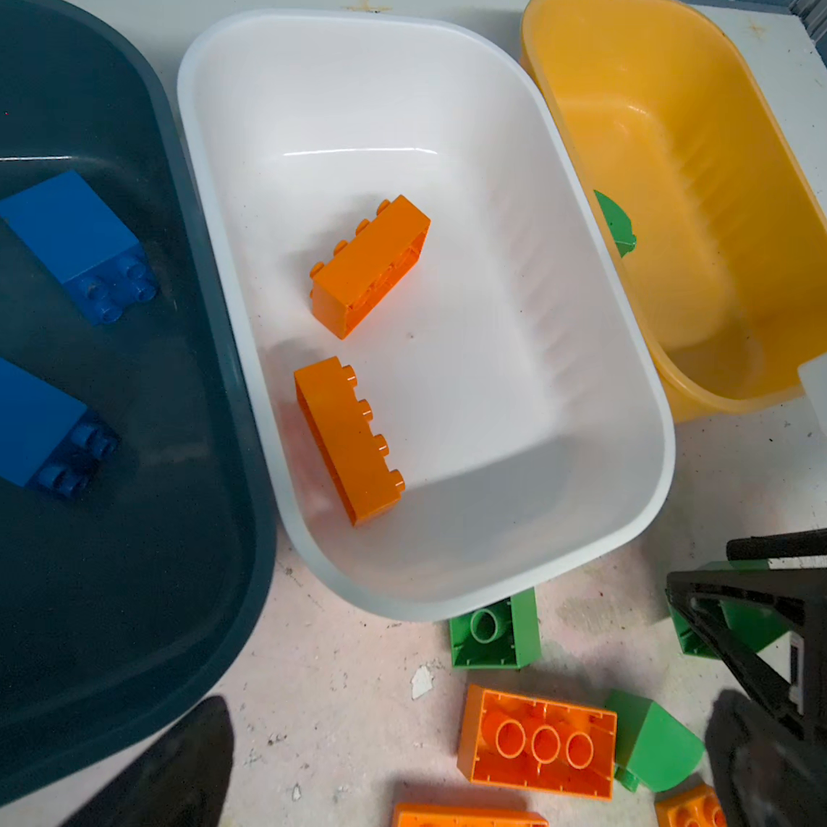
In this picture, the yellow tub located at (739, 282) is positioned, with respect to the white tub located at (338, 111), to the right.
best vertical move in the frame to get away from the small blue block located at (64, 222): down
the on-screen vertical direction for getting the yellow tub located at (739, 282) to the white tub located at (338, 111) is up
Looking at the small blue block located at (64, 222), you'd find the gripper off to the right in this shot.
